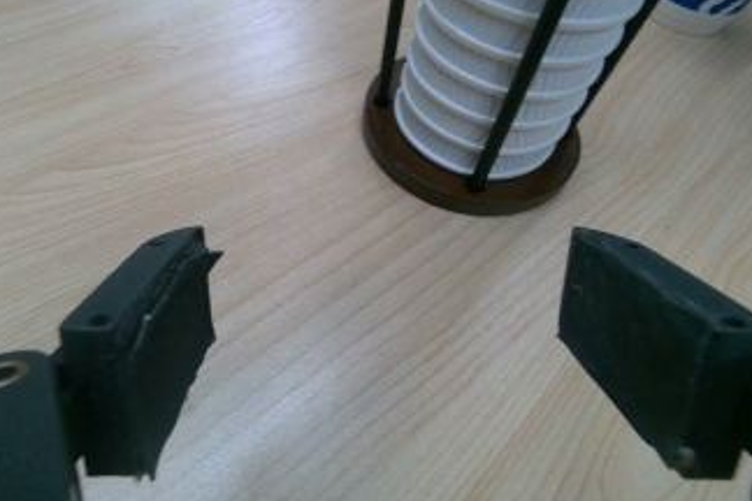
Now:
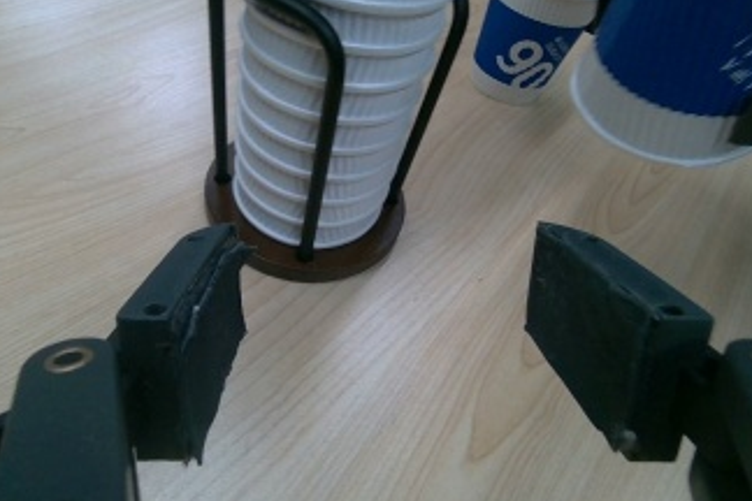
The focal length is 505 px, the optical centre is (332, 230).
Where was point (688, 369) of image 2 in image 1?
on the gripper
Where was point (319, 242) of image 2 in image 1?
[493, 171]
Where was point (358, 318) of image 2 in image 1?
[531, 257]
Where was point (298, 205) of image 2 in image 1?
[479, 127]
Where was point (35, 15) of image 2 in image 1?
out of view
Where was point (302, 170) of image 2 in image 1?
[495, 85]
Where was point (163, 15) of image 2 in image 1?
out of view
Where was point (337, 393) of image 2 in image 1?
[513, 332]
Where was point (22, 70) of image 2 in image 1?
out of view
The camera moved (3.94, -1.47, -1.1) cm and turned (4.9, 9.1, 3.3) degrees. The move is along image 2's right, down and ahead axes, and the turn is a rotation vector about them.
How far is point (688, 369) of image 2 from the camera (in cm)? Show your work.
Same point in image 1: it moves with the camera, so can't triangulate
Estimated depth ≈ 6.7 cm
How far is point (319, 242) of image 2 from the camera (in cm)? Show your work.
Same point in image 1: (493, 171)
Lens distortion: small
With the camera's turn undone = (493, 171) rotated by (-4.9, -9.1, -3.3) degrees = (405, 209)
Parallax in x = 405 − 319 = 86 px
Pixels from centre = 405 − 332 = 73 px
Depth = (focal length × move right − pixels from centre × move ahead) ÷ parallax = (505 × 3.94 − 73 × (-1.1)) ÷ 86 = (1989.7 − (-80.3)) ÷ 86 = 2070 ÷ 86 = 24.1 cm
